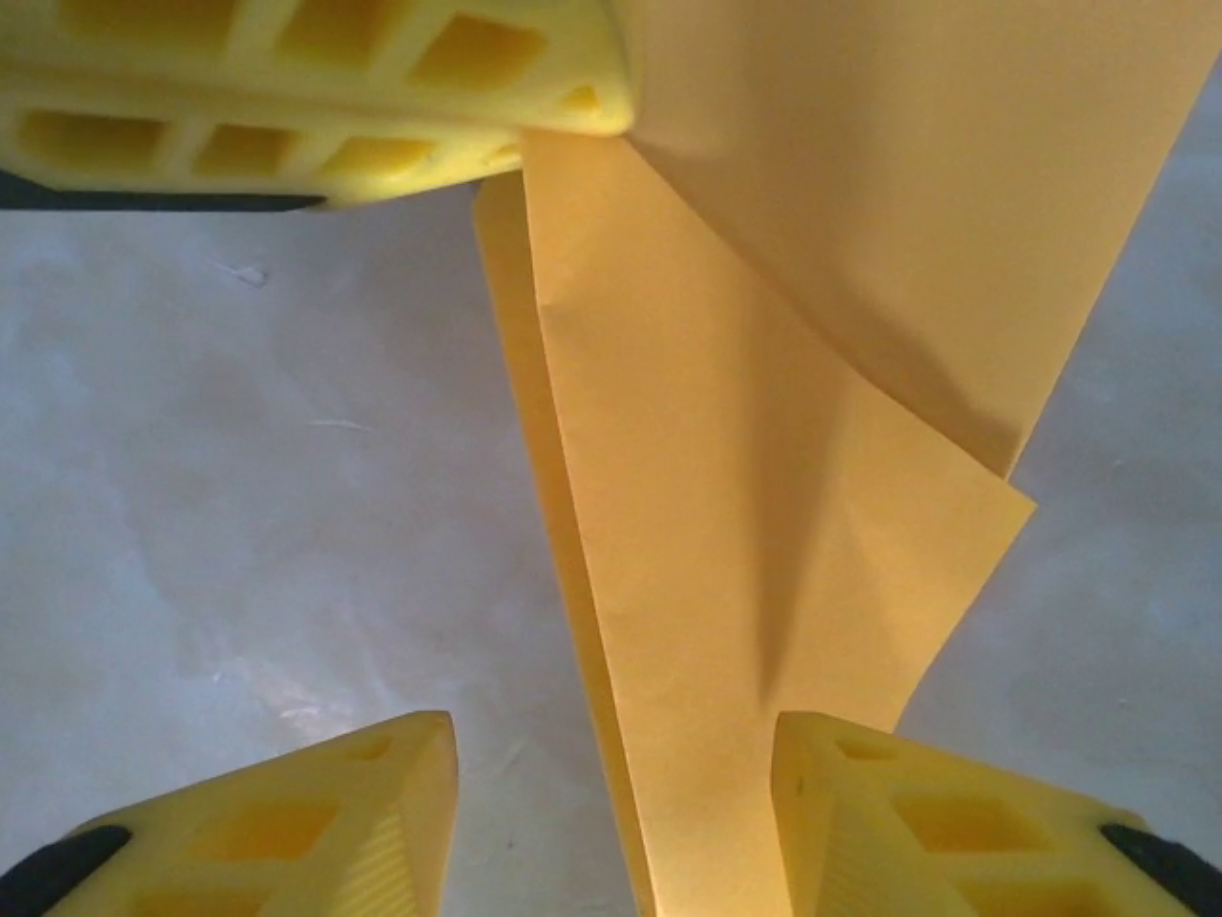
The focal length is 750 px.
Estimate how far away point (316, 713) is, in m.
0.120
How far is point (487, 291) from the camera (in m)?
0.128
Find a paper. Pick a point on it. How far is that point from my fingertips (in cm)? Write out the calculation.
Where the fingertips would meet: at (616, 750), depth ≈ 9.3 cm
Paper: at (774, 543), depth ≈ 11.2 cm
Forward = object depth − fingertip depth = 11.2 − 9.3 = 1.9 cm
Right of the fingertips ≈ 2.4 cm
Down from the fingertips ≈ -2.4 cm
Straight-line distance = √(forward² + right² + down²) = √(1.9² + 2.4² + (-2.4)²) = 3.9 cm
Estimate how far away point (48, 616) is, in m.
0.127
